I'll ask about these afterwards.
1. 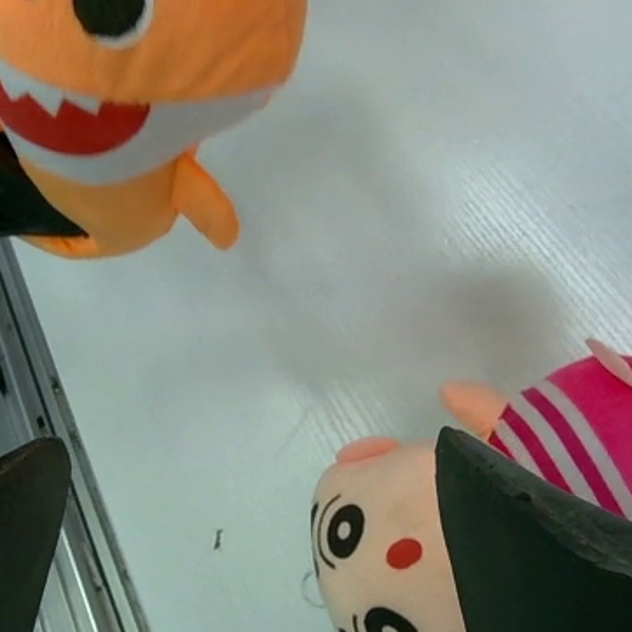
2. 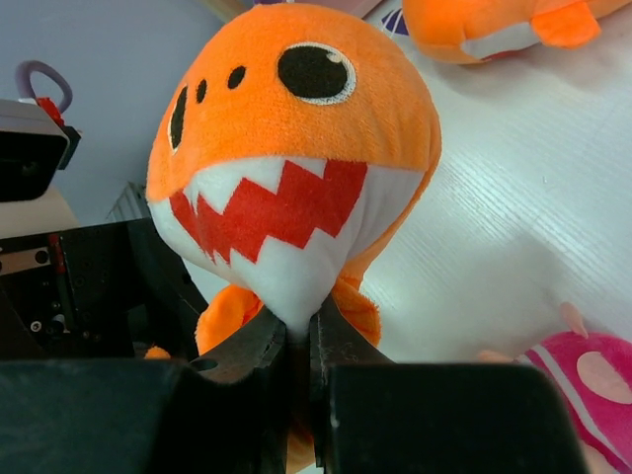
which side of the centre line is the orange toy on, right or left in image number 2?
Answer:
Right
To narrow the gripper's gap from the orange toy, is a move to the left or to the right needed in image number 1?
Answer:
Left
